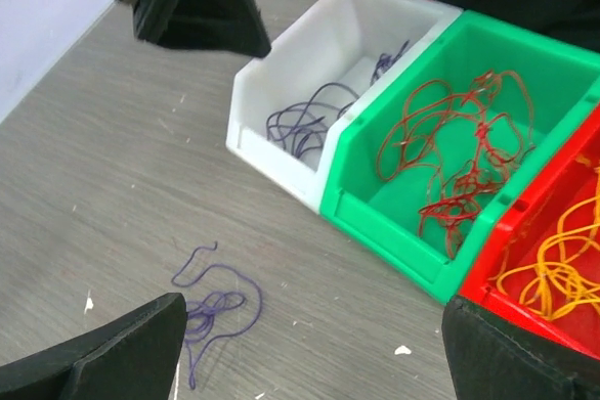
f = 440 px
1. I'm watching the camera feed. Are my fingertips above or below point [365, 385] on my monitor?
above
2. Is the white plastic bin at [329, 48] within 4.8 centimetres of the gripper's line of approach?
no
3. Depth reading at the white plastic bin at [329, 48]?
40.6 centimetres
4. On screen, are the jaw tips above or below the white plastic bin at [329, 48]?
below
